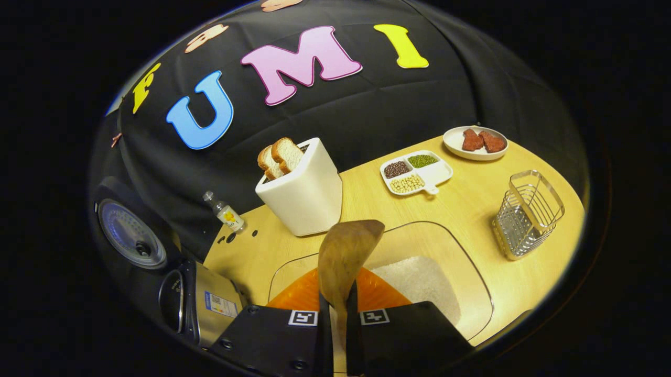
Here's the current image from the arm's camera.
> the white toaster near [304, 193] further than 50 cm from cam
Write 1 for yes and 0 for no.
0
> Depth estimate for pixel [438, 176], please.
32.9 cm
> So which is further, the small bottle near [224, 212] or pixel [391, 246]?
the small bottle near [224, 212]
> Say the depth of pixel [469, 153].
30.9 cm
